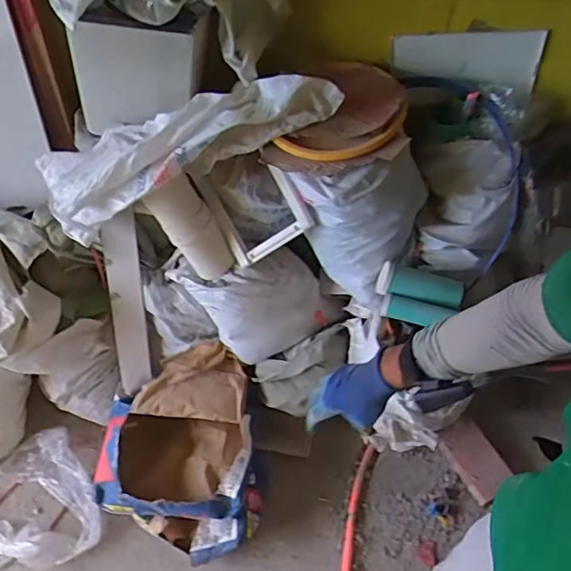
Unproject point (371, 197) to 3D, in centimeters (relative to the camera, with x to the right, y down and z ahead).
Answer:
(16.1, -16.4, 97.3)

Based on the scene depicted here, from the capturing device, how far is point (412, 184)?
102.7 centimetres

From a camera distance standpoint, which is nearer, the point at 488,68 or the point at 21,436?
the point at 488,68

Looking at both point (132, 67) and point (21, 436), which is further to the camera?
point (21, 436)

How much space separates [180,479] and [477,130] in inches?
43.09

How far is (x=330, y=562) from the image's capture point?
4.154 feet

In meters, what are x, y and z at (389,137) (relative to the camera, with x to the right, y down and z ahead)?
(0.189, -0.269, 0.952)

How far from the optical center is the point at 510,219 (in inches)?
42.95

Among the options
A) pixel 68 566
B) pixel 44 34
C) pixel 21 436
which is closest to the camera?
pixel 44 34

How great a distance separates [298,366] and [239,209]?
391 millimetres

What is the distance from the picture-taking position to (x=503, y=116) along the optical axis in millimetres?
1021

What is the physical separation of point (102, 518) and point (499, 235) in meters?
1.155

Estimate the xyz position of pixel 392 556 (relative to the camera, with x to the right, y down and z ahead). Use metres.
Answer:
(0.261, 0.662, 1.274)

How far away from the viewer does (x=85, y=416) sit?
142.1 centimetres

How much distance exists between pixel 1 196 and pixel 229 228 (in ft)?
2.736

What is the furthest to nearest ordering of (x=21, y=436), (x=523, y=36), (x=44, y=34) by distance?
1. (x=21, y=436)
2. (x=44, y=34)
3. (x=523, y=36)

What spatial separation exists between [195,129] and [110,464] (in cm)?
78.0

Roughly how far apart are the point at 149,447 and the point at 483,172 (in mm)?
1021

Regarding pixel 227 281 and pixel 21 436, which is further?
pixel 21 436

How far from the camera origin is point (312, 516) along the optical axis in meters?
1.317

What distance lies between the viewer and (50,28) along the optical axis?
1.060 m

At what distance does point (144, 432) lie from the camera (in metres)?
1.308

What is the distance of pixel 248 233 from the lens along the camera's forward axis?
1.242 metres
